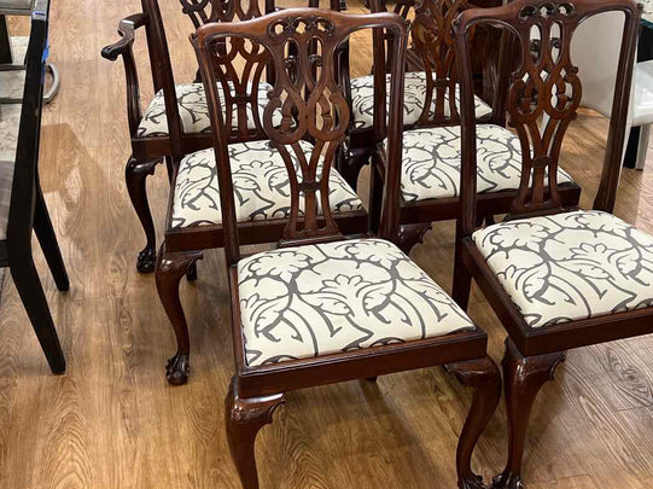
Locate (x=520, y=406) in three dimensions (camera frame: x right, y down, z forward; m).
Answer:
(0.38, 0.32, 1.67)

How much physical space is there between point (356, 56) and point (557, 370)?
2.62m

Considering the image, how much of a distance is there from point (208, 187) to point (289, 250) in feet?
1.14

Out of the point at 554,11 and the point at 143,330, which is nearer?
the point at 554,11

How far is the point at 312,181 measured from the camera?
1807 millimetres

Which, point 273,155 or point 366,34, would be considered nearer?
point 273,155

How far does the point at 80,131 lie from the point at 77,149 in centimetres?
20

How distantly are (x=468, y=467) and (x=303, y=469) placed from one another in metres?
0.37

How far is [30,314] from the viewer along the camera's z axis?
2.08 m

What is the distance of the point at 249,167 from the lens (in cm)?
207

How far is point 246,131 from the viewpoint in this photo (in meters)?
2.32

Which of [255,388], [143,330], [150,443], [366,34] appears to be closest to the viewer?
[255,388]

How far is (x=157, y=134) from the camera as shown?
2398mm

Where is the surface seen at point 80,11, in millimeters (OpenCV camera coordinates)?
(-1495, -1415, 5148)

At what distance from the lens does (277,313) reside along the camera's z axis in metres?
1.60

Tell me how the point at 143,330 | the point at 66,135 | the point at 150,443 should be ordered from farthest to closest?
the point at 66,135, the point at 143,330, the point at 150,443

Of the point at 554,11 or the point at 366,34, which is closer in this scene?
the point at 554,11

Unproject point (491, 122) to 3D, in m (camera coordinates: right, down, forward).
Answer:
(0.48, -0.35, 2.44)

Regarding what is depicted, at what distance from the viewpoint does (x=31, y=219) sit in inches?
79.1

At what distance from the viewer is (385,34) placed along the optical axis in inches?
78.7

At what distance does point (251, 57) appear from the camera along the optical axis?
2.09m

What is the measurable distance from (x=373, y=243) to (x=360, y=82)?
0.99 m

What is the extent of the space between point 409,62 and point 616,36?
71 centimetres
